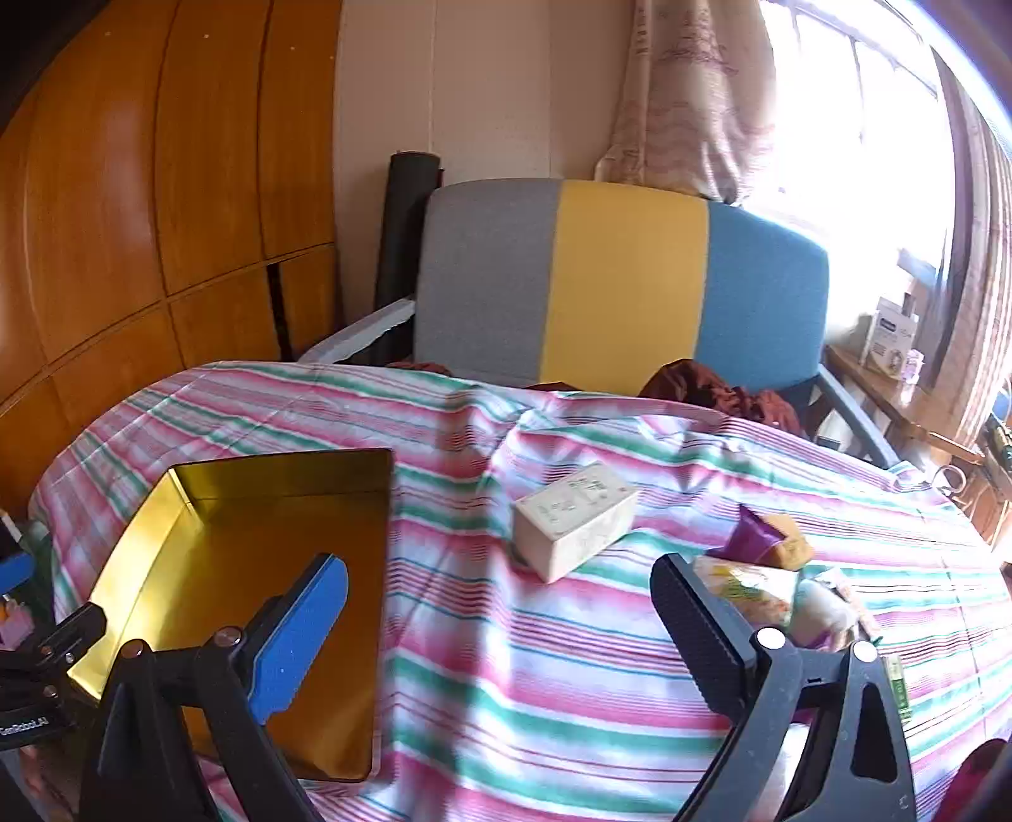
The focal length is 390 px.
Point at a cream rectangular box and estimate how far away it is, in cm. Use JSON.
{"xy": [572, 518], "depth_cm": 27.6}
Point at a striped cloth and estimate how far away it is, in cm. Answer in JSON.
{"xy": [538, 682], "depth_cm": 21.7}
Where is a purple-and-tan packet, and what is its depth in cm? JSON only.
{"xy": [766, 538], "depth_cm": 26.7}
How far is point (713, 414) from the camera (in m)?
0.465
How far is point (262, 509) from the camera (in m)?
0.342
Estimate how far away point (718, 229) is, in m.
0.734
